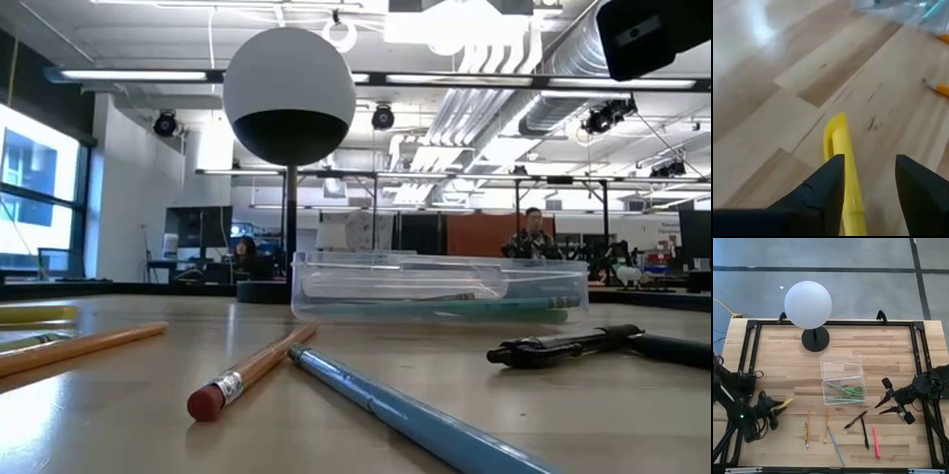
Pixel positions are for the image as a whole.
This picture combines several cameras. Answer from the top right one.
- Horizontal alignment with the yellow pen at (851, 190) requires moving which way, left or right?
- left
